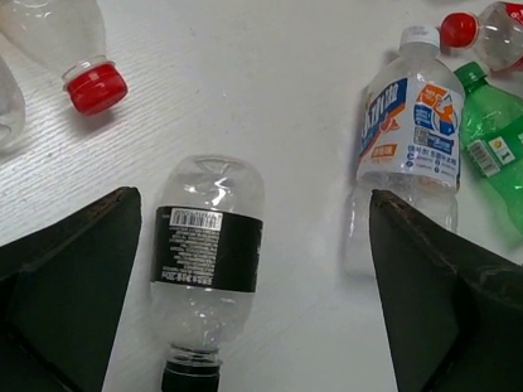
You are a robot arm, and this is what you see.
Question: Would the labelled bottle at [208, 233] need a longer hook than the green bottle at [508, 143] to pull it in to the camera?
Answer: no

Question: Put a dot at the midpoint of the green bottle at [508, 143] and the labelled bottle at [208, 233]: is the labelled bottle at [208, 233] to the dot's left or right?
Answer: left

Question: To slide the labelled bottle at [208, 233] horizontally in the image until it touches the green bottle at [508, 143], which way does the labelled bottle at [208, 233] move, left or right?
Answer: right

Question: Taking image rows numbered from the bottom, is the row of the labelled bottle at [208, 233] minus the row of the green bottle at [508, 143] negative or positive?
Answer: negative

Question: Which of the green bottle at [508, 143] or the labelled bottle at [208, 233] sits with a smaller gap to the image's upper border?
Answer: the green bottle

